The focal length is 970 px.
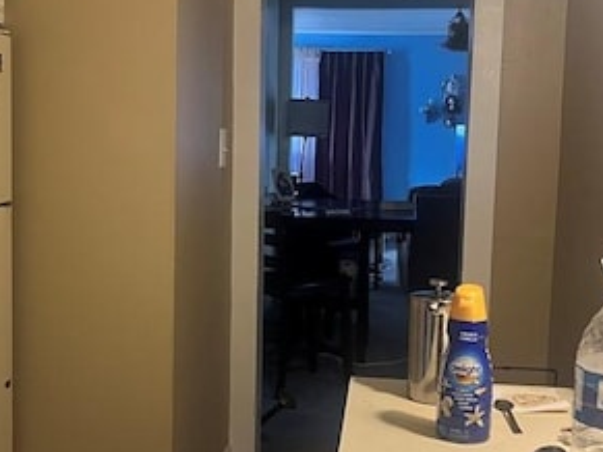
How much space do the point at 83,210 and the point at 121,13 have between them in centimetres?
52

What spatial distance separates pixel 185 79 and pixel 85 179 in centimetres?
38

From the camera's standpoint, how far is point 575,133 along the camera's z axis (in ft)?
10.00

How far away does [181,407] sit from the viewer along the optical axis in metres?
2.70

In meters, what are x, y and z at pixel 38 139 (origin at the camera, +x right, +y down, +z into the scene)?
(-0.69, -0.23, 2.53)

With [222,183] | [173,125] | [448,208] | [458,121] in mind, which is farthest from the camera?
[458,121]

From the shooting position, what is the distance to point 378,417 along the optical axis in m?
1.69

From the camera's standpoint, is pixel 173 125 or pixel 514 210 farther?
pixel 514 210

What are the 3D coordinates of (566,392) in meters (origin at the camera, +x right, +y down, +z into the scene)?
(0.51, 0.32, 1.87)

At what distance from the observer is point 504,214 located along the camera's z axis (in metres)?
3.34

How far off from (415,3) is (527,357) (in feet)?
15.3

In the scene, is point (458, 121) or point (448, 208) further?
point (458, 121)

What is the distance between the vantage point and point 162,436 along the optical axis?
2.58 metres

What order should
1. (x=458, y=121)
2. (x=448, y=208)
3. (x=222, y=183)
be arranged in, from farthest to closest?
1. (x=458, y=121)
2. (x=448, y=208)
3. (x=222, y=183)

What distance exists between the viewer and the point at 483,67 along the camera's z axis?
330 cm

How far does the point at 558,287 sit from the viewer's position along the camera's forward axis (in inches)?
126

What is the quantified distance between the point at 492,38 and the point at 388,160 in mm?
6865

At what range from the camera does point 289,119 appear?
29.0ft

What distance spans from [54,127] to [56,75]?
13 cm

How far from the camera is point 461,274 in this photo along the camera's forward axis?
342 cm

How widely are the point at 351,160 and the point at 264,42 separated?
662cm

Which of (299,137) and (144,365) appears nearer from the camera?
(144,365)

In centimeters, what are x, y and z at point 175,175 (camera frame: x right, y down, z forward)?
(-33, -13, 252)
